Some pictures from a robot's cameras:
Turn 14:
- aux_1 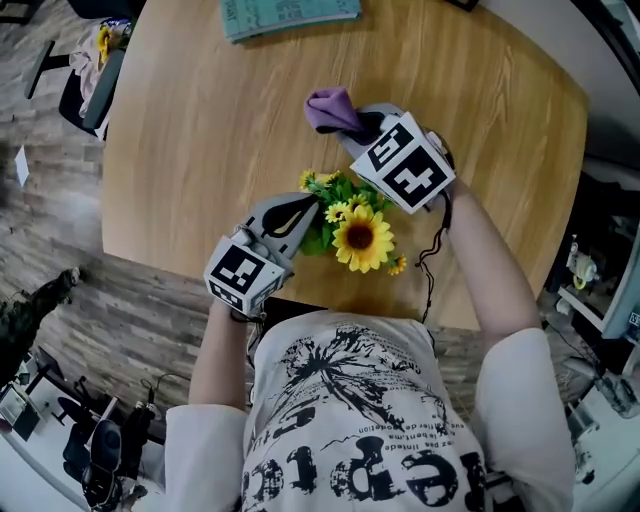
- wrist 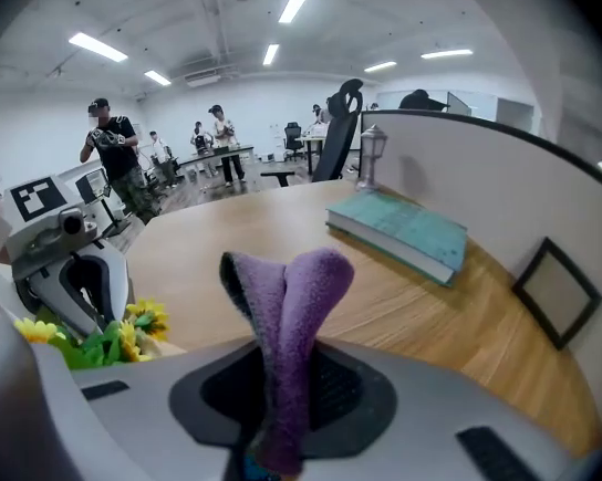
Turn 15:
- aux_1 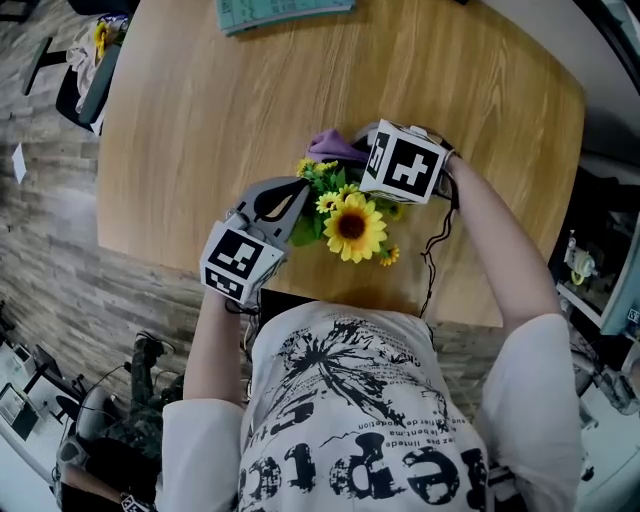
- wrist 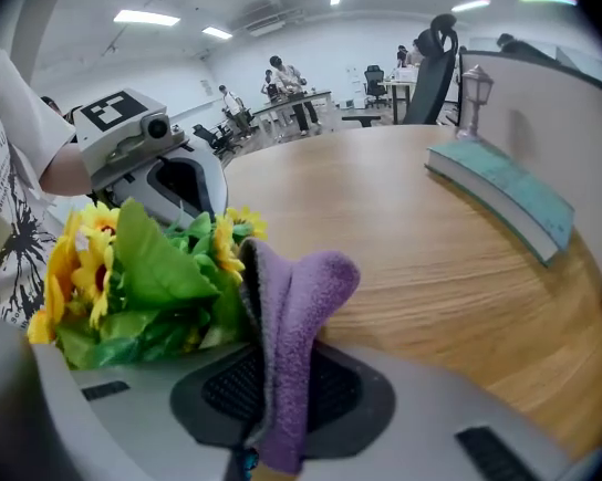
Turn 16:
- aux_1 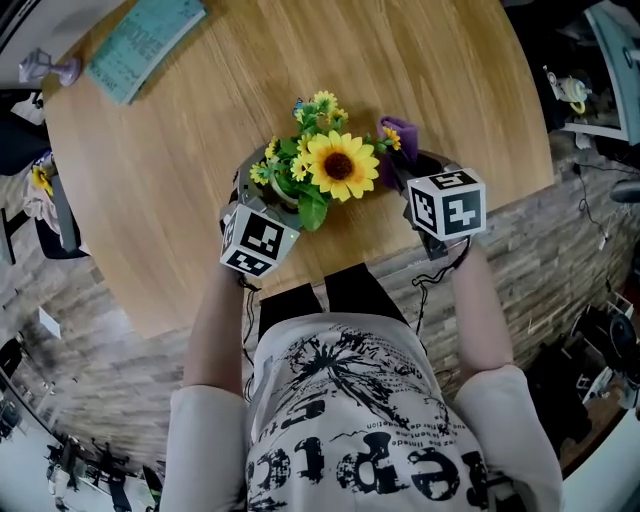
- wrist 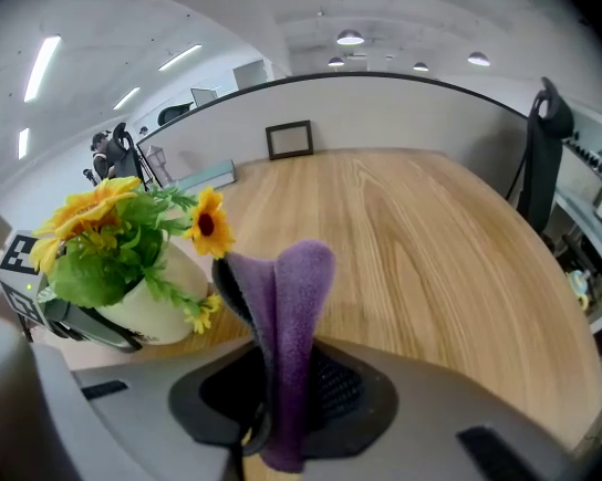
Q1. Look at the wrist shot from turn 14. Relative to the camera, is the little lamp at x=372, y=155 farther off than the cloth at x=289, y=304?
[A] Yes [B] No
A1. [A]

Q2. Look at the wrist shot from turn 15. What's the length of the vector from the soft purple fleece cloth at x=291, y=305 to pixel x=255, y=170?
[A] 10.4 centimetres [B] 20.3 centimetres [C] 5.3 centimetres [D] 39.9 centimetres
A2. [D]

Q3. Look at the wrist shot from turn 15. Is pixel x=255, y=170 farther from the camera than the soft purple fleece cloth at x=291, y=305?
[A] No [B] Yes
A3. [B]

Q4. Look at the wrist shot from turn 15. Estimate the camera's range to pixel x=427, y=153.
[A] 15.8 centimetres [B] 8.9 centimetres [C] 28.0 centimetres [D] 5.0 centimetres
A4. [C]

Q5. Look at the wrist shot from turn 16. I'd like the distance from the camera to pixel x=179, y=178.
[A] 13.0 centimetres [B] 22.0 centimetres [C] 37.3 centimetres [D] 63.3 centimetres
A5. [D]

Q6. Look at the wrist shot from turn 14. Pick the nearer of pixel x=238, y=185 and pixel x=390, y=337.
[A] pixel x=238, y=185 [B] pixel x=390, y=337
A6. [B]

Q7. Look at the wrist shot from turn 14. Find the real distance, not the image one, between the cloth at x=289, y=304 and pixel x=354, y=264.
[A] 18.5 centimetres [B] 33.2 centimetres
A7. [A]

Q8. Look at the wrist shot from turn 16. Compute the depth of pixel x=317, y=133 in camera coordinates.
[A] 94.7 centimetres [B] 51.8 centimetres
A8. [B]

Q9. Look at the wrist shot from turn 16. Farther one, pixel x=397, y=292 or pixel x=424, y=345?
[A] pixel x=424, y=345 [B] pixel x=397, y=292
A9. [B]

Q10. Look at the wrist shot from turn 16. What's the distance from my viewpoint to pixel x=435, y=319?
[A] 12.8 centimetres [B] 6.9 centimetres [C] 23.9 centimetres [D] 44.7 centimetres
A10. [A]

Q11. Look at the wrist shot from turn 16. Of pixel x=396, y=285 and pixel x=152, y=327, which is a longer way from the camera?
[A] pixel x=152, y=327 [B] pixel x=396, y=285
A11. [B]

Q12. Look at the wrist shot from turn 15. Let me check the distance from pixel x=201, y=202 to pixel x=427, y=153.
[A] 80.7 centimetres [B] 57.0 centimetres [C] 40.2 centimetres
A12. [C]

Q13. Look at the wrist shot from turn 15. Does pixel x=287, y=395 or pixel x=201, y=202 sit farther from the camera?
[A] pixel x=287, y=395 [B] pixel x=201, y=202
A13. [B]

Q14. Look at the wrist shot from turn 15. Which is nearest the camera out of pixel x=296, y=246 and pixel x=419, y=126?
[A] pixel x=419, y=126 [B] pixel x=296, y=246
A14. [B]

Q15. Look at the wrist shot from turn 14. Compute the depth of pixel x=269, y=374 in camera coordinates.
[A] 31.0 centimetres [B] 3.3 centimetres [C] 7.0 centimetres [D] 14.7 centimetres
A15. [C]

